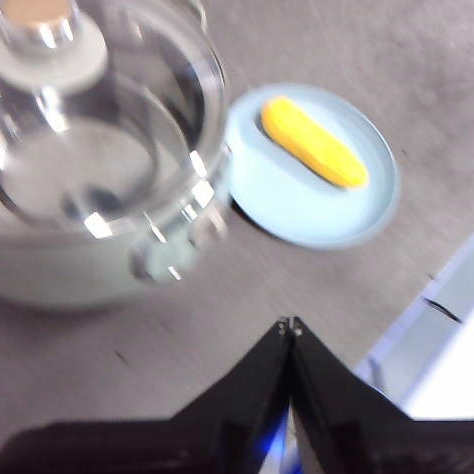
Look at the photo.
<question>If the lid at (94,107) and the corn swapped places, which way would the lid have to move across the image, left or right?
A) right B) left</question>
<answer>A</answer>
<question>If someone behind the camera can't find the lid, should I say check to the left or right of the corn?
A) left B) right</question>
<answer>A</answer>
